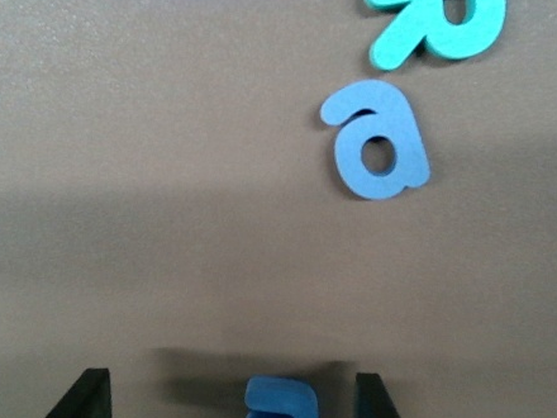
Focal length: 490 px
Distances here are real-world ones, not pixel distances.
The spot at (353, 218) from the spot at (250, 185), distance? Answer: 33 mm
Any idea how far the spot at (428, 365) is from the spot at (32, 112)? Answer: 149 mm
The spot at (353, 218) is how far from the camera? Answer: 149 mm
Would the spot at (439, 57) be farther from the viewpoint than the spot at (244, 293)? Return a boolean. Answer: False
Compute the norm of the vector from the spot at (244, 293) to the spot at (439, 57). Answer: 91 mm
